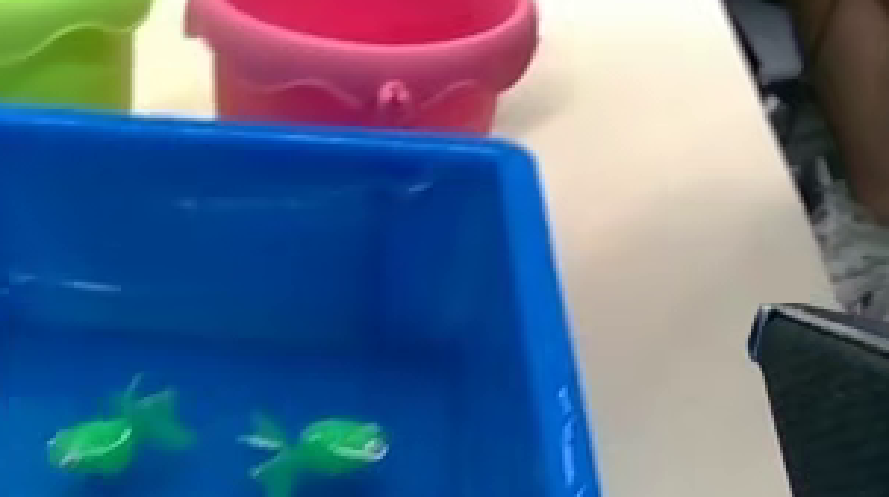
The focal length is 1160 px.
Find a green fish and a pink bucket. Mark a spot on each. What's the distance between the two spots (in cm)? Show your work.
Green fish: at (98, 448), depth ≈ 29.8 cm
Pink bucket: at (360, 13), depth ≈ 44.1 cm
Gap in the image plane ≈ 17.6 cm
Depth gap = 44.1 - 29.8 = 14.3 cm
Total distance = √(gap in the image plane² + depth gap²) = √(17.6² + 14.3²) = 22.7 cm
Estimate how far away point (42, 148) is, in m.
0.319
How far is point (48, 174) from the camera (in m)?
0.323
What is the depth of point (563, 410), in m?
0.233
